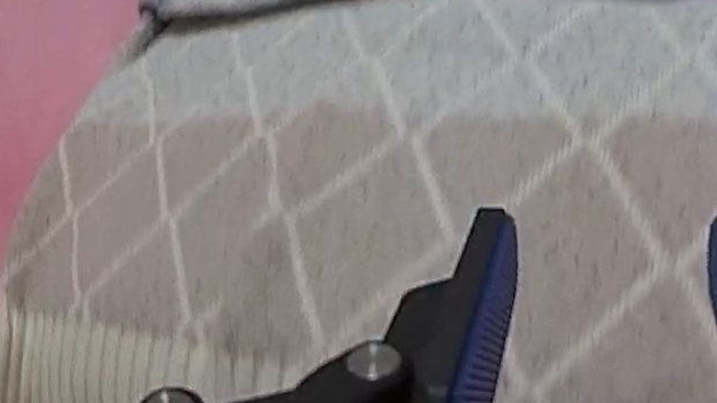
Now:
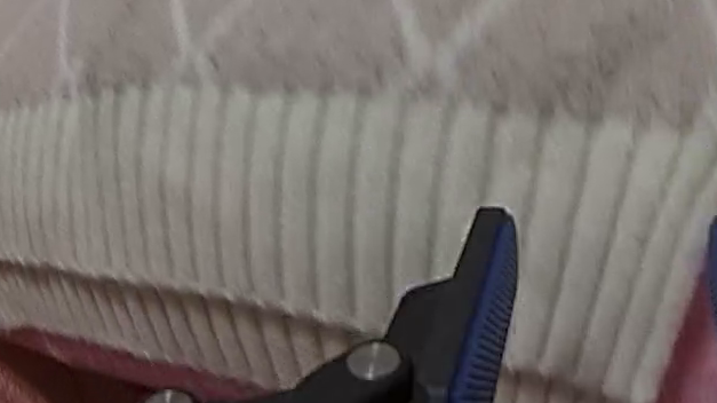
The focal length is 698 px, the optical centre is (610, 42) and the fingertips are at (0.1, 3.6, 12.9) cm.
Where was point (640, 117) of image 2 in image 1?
out of view
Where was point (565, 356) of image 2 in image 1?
out of view
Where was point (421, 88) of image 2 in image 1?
out of view
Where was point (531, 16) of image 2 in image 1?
[601, 369]
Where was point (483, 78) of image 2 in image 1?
out of view
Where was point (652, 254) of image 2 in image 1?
out of view
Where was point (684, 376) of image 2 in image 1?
out of view
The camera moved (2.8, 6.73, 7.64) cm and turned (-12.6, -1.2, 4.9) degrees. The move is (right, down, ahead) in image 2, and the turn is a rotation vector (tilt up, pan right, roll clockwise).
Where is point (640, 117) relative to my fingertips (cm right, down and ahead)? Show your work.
Match in image 1: out of view, so can't triangulate
Estimated depth ≈ 14.9 cm
Right of the camera = (x − centre x) × depth / focal length = (640 − 610) × 14.9 / 698 = 0.6 cm
Down from the camera = (y − centre y) × depth / focal length = (117 − 42) × 14.9 / 698 = 1.6 cm
Offset = (right, down, depth) − fingertips = (0.6, 1.6, 14.9) − (0.1, 3.6, 12.9) = (0.5, -2.0, 2.0) cm
If I closed now, would that point be between the fingertips? no
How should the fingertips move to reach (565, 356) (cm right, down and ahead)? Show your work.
Match in image 1: out of view, so can't triangulate
Estimated depth ≈ 13.9 cm
Right of the camera ≈ -1.0 cm
Down from the camera ≈ 6.7 cm
Offset = (right, down, depth) − fingertips = (-1.0, 6.7, 13.9) − (0.1, 3.6, 12.9) = (-1.1, 3.1, 1.0) cm
If I closed now, would that point be between the fingertips? no
